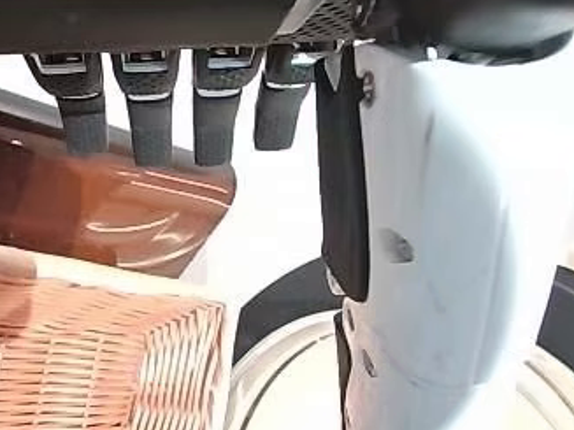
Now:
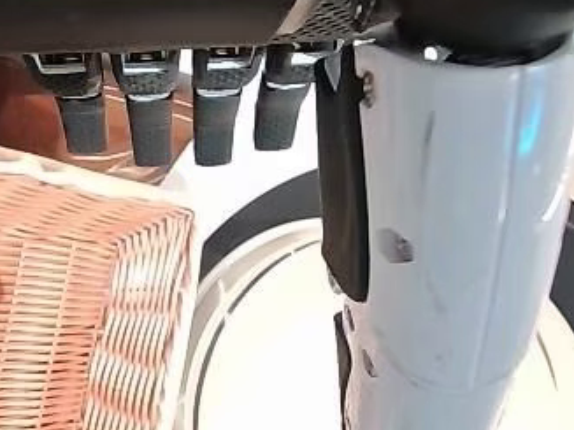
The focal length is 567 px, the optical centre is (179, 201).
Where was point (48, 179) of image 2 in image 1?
[78, 281]
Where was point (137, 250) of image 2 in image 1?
[166, 341]
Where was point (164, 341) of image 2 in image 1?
out of view
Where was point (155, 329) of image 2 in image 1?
[185, 429]
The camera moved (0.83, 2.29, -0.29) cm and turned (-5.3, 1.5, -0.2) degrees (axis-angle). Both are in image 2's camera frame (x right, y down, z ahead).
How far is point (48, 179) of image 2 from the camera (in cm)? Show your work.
Match in image 1: (78, 281)
Lens distortion: small
With the camera's turn undone = (78, 281) rotated by (5.3, -1.5, 0.2) degrees = (63, 228)
Disparity in y = 228 - 179 = 49 px
Pixels from centre = 228 - 201 = 27 px
Depth = (focal length × move down - pixels from centre × move ahead) / disparity = (567 × 2.29 - 27 × (-0.29)) / 49 = (1298.43 - (-7.83)) / 49 = 1306.26 / 49 = 26.7 cm
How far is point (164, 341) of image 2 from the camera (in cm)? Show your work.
Match in image 1: out of view, so can't triangulate
Estimated depth ≈ 31.9 cm
